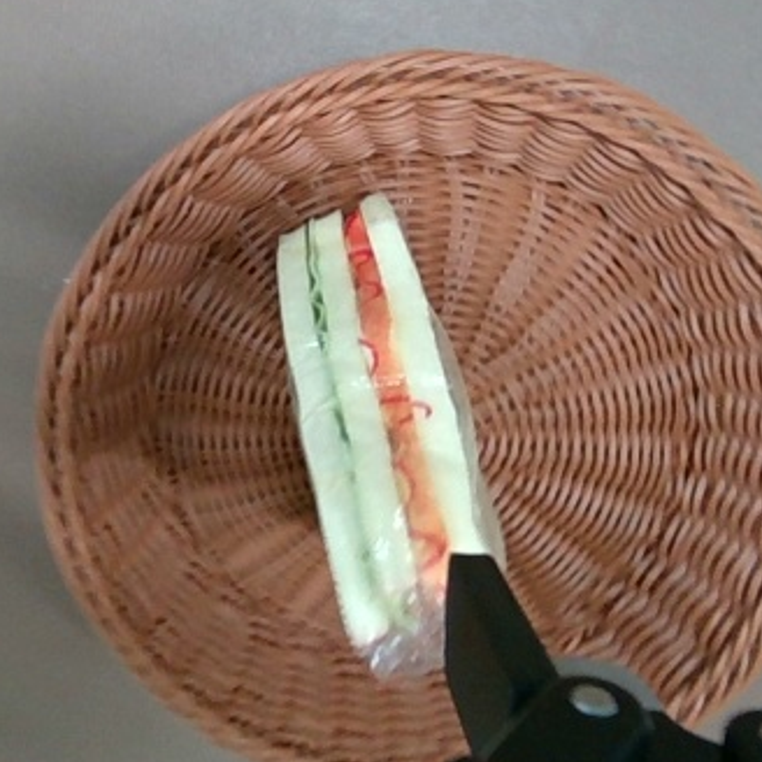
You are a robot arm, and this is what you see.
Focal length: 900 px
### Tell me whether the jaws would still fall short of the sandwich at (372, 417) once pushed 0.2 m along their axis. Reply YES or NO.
NO

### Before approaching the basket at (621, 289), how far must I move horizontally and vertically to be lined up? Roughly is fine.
right 0.16 m, up 0.02 m

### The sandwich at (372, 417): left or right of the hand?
right

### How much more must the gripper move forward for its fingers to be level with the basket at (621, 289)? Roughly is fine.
0.19 m

